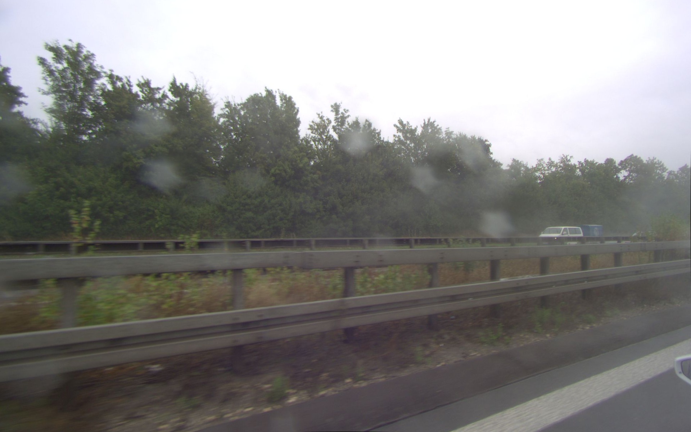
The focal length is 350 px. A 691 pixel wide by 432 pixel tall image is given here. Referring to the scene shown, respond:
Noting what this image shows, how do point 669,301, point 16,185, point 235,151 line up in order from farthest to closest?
1. point 235,151
2. point 16,185
3. point 669,301

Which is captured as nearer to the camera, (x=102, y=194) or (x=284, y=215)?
(x=102, y=194)

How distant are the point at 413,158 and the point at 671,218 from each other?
32253 millimetres

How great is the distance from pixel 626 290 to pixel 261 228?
23543mm

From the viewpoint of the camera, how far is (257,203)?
27.6 metres

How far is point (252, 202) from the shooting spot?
2732cm

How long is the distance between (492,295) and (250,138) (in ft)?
99.4

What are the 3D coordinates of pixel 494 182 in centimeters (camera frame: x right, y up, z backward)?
(1874, 445, -4534)

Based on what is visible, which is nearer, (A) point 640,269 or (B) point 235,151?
(A) point 640,269

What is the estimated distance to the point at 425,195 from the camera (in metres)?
37.8

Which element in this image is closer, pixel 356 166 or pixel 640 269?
pixel 640 269

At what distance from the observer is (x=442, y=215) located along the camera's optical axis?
3924 centimetres

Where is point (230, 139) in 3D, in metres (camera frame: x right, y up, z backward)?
(-10.36, 6.65, -31.11)

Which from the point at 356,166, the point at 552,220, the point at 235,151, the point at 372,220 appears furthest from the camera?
the point at 552,220

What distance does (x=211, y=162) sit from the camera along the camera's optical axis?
2983 cm

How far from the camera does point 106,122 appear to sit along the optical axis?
24.2 meters

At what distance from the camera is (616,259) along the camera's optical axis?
7.76m

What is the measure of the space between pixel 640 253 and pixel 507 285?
27.5 feet

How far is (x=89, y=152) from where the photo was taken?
944 inches

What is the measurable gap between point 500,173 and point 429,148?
13.7m

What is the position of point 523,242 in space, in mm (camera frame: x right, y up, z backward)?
(2808, -363, -5682)

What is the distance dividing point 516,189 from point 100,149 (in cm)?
4550

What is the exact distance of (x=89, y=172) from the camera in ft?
73.5
